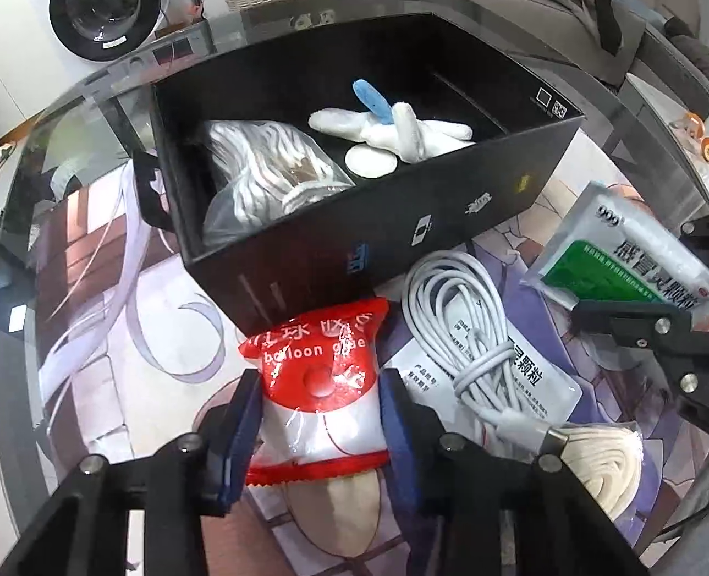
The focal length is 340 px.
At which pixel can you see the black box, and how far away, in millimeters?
(379, 233), 113 millimeters

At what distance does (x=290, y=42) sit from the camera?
13.8 centimetres

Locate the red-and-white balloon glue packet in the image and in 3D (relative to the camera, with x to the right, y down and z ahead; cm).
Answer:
(319, 365), at (-1.2, 2.8, 11.8)

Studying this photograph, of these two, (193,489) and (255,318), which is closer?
(193,489)

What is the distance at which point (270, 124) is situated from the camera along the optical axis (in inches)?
6.39

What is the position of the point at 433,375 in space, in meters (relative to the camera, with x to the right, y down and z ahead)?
(0.033, 0.036, 0.134)

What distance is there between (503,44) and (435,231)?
36.7 centimetres

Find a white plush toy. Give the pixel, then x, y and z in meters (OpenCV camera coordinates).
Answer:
[390, 131], at (0.021, -0.086, 0.172)

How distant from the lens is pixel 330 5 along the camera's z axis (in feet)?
1.156

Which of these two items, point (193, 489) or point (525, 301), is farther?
point (525, 301)

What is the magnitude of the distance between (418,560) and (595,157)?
0.293m

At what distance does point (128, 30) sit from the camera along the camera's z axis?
2.265 feet

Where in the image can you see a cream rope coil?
(605, 459)

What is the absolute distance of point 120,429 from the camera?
120 millimetres

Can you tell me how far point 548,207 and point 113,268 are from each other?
0.260 m

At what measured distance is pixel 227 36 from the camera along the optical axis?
328 millimetres

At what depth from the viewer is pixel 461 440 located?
78mm

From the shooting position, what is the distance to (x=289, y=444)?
10.8cm

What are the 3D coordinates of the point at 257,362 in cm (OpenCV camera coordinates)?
(-3.7, 2.9, 12.5)

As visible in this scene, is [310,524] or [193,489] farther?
[310,524]

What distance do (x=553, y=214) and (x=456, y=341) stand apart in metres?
0.111
